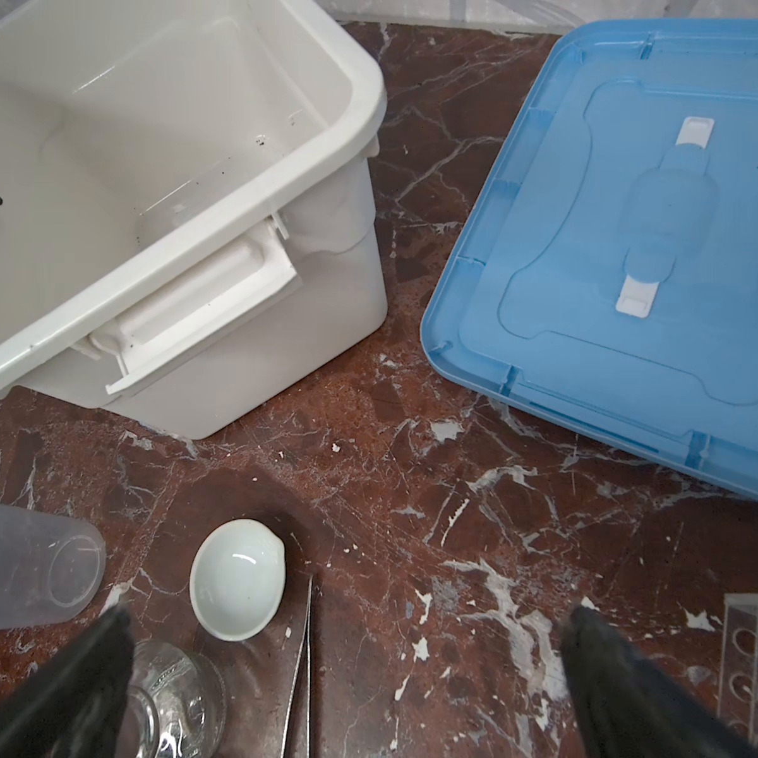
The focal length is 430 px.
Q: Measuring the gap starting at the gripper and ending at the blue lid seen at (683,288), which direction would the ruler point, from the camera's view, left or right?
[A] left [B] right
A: [B]
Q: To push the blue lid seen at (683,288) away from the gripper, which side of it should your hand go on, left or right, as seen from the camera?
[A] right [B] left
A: [B]
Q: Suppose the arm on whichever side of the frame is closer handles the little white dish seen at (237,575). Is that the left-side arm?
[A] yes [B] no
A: [A]
